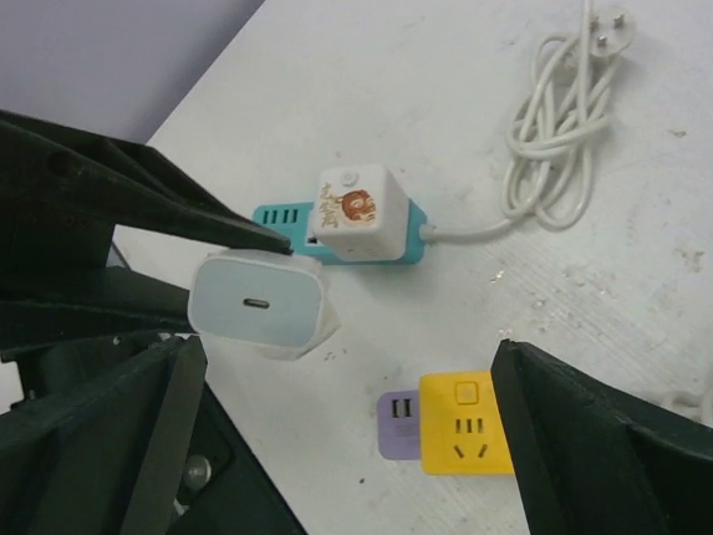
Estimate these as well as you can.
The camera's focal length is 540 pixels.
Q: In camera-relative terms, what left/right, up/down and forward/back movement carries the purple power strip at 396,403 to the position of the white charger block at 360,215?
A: 1.1 inches to the left; 5.6 inches up; 1.7 inches back
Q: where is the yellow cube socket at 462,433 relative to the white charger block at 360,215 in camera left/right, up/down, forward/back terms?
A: 2.3 inches to the right; 5.3 inches down; 2.7 inches back
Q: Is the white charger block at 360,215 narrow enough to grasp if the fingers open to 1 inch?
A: no
